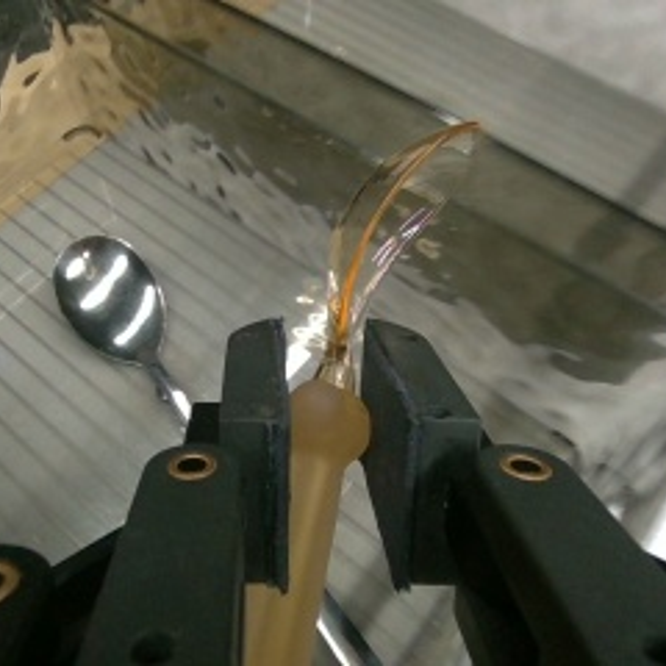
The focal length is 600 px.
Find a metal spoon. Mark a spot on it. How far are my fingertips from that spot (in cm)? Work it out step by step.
Where the fingertips would meet: pixel (320, 373), depth ~ 11.4 cm
Metal spoon: pixel (104, 278), depth ~ 21.4 cm
Ahead = object depth - fingertip depth = 21.4 - 11.4 = 10.0 cm
Right of the fingertips ~ -6.8 cm
Down from the fingertips ~ -2.7 cm
Distance = sqrt(ahead**2 + right**2 + down**2) = sqrt(10.0**2 + (-6.8)**2 + (-2.7)**2) = 12.4 cm
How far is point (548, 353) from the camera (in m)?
0.184
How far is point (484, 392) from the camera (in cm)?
21.4
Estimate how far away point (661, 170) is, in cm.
25.8
